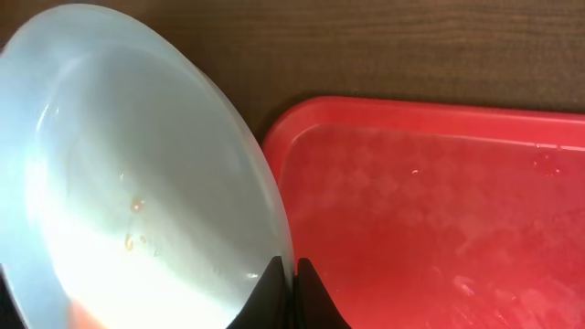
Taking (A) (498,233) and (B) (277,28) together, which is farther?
(B) (277,28)

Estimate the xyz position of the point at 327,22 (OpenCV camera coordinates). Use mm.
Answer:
(30, -113, 237)

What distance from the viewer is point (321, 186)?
21.0cm

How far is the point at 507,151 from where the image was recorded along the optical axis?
7.30 inches

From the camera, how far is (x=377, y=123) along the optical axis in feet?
0.683

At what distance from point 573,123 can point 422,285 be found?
12.9cm

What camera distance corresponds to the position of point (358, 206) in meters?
0.202

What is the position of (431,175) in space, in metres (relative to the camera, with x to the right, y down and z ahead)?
(0.093, 0.008, 0.194)

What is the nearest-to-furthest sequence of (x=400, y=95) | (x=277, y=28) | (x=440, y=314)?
1. (x=440, y=314)
2. (x=400, y=95)
3. (x=277, y=28)

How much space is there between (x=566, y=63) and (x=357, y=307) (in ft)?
0.675

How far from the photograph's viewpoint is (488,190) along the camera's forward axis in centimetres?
18.4

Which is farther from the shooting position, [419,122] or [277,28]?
[277,28]

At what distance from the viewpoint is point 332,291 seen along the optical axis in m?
0.195

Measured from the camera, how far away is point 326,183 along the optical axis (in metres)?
0.210

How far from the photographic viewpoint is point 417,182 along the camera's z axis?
0.196 metres

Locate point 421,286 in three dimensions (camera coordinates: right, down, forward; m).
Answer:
(0.082, 0.077, 0.183)

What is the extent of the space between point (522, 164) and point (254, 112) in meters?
0.186

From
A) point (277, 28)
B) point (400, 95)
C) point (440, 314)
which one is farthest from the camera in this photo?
point (277, 28)

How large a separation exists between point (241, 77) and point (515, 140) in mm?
201

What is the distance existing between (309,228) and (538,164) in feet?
0.487

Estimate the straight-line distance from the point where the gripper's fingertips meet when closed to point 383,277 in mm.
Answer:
119

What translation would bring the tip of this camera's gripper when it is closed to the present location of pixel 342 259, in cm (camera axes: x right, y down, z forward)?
(3.5, 2.9, 10.3)

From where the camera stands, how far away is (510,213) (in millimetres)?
178

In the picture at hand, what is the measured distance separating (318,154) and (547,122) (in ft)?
0.457

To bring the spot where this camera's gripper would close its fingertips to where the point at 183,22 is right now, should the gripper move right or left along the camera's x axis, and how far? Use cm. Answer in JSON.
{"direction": "left", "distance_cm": 9.9}

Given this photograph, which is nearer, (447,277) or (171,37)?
(447,277)

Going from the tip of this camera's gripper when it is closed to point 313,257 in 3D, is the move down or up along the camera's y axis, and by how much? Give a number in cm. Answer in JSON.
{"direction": "down", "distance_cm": 2.9}
